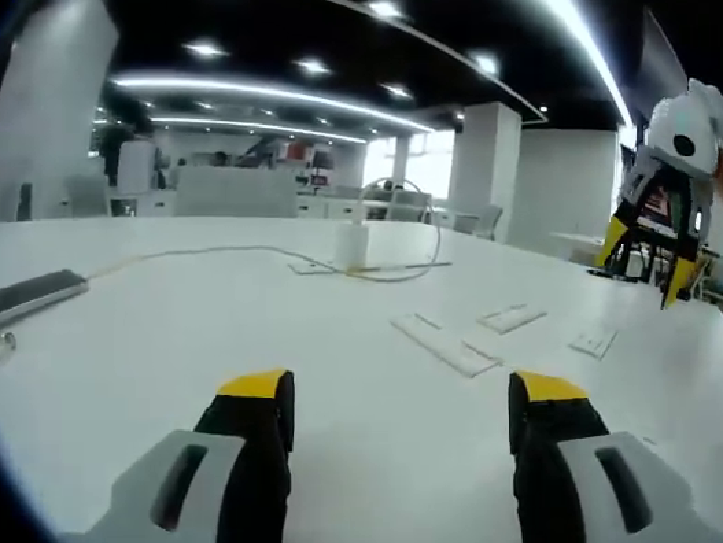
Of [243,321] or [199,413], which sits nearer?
[199,413]

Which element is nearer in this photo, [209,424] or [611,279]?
[209,424]

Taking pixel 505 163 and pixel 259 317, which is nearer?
pixel 259 317

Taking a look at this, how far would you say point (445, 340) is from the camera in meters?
0.243

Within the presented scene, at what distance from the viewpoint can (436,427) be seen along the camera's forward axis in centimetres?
14.2

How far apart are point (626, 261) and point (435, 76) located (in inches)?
148.72

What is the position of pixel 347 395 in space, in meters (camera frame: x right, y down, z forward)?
(-0.010, 0.077, 0.169)

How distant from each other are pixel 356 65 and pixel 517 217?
3397 mm

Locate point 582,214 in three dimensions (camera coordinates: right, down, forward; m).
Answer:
(3.055, -0.781, 3.151)

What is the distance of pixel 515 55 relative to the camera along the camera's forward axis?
2.182 m

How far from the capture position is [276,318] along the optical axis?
265 mm

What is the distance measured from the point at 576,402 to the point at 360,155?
19.865ft

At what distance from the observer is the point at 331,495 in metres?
0.097

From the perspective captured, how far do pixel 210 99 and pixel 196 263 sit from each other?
17.259 feet

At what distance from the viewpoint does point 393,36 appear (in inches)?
98.43

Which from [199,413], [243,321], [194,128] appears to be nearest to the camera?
[199,413]

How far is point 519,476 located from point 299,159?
5.771 meters

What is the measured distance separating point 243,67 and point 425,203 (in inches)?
137.84

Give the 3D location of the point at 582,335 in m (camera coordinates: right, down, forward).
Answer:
(0.239, 0.075, 0.247)

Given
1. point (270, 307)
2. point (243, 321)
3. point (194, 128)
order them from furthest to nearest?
point (194, 128) > point (270, 307) > point (243, 321)

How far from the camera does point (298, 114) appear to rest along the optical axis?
4.879m

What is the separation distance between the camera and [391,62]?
3090mm

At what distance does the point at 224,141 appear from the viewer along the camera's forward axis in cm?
472.8
